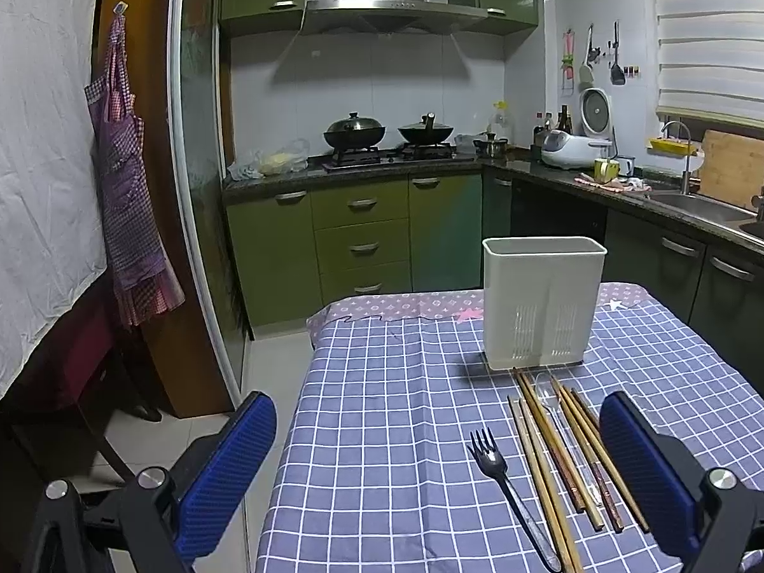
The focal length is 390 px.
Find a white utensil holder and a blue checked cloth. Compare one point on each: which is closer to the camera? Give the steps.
White utensil holder: pixel (542, 300), depth ~ 45.4 cm
Blue checked cloth: pixel (376, 443), depth ~ 38.4 cm
Comparison: 38.4 < 45.4
Closer: blue checked cloth
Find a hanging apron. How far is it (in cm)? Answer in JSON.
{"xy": [128, 201], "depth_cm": 88.2}
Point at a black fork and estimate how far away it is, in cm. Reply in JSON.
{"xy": [498, 472], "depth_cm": 34.2}
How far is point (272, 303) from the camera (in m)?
1.851
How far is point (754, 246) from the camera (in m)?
0.729
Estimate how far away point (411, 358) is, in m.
0.524
